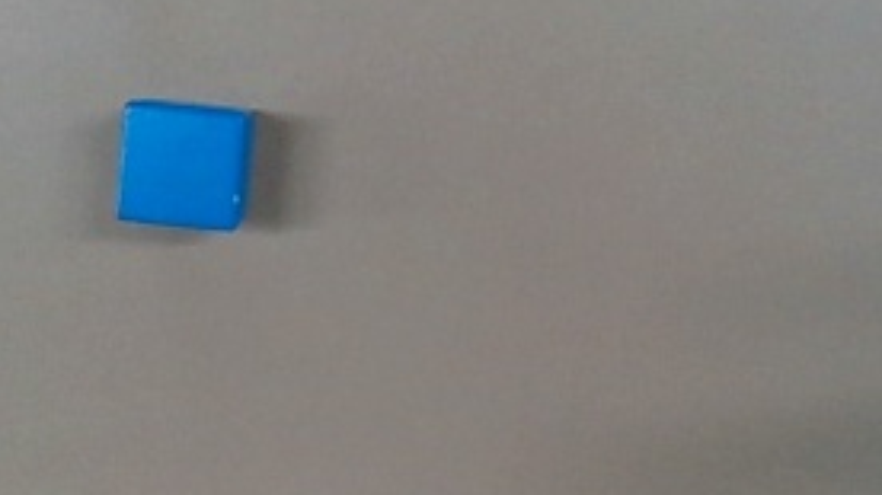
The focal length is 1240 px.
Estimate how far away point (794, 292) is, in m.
0.553
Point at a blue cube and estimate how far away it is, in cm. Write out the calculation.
Location: (190, 167)
Endpoints: (119, 159), (250, 172)
Size in pixels = √((250 − 119)² + (172 − 159)²) = 132 px
Real size ≈ 5.4 cm
Depth = focal length × real size / size in pixels = 1240 × 5.4 / 132 = 50.7 cm
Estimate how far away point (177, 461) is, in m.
0.576
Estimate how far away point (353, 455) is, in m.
0.573
